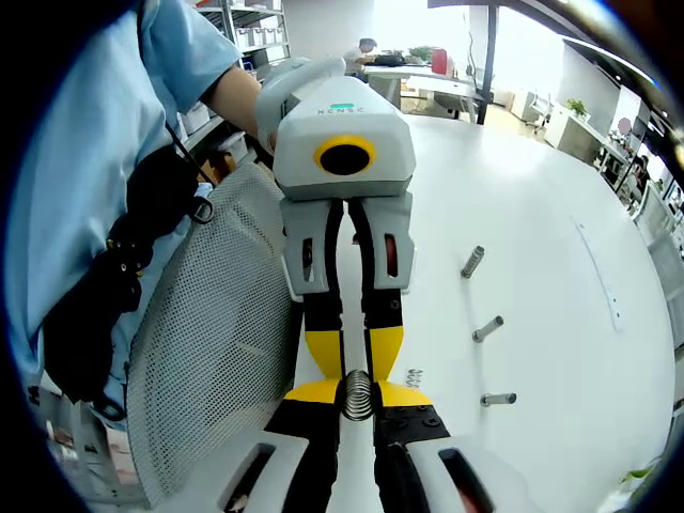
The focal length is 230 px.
(1) I'd like the distance from the camera to the spot at (491, 192). No need to be exact.
Solution: 382 mm
(2) How far is the spot at (284, 383) from me, looking through this camera? No need to be exact.
Solution: 263 mm
(3) Camera-to-spot at (498, 226) range? No need to be exact.
Solution: 335 mm
(4) Depth reading at the spot at (254, 255)? No need to be exact.
Solution: 268 mm
(5) How far off is the spot at (208, 321) from whoever took this picture? No need to be exact.
Solution: 208 mm
(6) is the spot at (195, 336) nearer to camera compared to the spot at (422, 304)
Solution: yep
